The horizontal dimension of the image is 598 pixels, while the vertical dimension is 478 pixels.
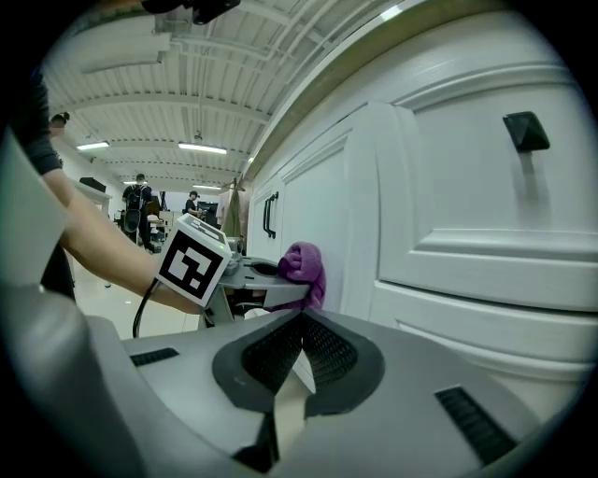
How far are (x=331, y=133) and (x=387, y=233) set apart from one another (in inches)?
7.17

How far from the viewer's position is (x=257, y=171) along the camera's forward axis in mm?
555

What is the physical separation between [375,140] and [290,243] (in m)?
0.23

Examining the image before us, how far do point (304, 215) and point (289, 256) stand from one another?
3.86 inches

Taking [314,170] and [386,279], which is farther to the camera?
[314,170]

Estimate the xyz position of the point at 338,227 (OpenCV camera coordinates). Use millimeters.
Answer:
(48, -17, 187)

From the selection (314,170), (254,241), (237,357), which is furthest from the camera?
(254,241)

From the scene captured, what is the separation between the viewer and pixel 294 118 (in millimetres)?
271

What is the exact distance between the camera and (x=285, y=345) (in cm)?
7.9

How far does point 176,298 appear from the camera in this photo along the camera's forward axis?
13.4 centimetres

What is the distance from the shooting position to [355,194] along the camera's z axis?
0.520 feet

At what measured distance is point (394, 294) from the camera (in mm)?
112

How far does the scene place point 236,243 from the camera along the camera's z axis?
0.604ft

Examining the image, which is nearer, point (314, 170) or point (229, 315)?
point (229, 315)

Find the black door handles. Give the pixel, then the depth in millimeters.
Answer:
(268, 216), 385 millimeters

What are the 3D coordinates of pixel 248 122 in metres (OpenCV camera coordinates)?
(-1.155, -2.485, 2.367)

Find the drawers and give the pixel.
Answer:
(486, 216)

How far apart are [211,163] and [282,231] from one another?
16.294ft

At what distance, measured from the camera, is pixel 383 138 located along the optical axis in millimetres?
121
